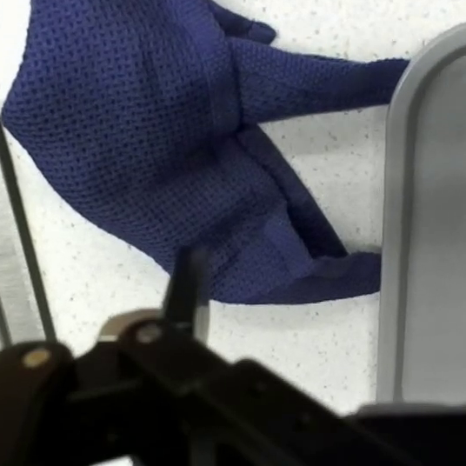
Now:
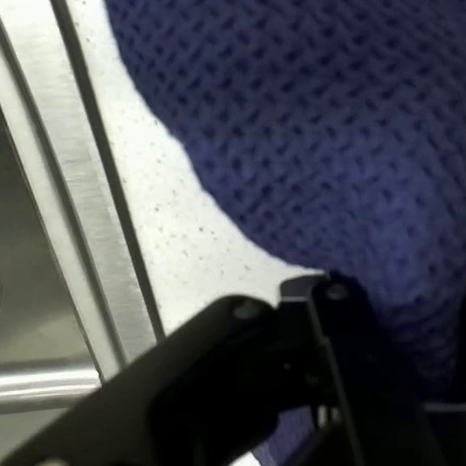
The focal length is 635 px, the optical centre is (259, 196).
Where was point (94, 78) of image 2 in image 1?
[22, 186]
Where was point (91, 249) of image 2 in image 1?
[11, 333]
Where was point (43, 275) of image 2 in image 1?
out of view
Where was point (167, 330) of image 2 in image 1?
hidden
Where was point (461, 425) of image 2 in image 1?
on the gripper
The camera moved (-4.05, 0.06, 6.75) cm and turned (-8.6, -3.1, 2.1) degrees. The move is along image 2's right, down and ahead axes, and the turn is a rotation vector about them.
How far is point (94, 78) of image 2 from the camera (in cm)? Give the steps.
Same point in image 1: (22, 186)
Lens distortion: small
With the camera's turn undone = (22, 186) rotated by (8.6, 3.1, -2.1) degrees = (56, 99)
Parallax in x = 56 - 94 = -38 px
Pixels from centre = 56 - 259 = -203 px
Depth = (focal length × move right - pixels from centre × move ahead) / parallax = (635 × (-4.05) - (-203) × 6.75) / (-38) = (-2571.75 - (-1370.25)) / (-38) = -1201.5 / (-38) = 31.6 cm
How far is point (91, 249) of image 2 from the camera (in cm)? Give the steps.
Same point in image 1: (11, 333)
Lens distortion: small
With the camera's turn undone = (11, 333) rotated by (8.6, 3.1, -2.1) degrees = (58, 242)
Parallax in x = 58 - 91 = -33 px
Pixels from centre = 58 - 259 = -201 px
Depth = (focal length × move right - pixels from centre × move ahead) / parallax = (635 × (-4.05) - (-201) × 6.75) / (-33) = (-2571.75 - (-1356.75)) / (-33) = -1215 / (-33) = 36.8 cm
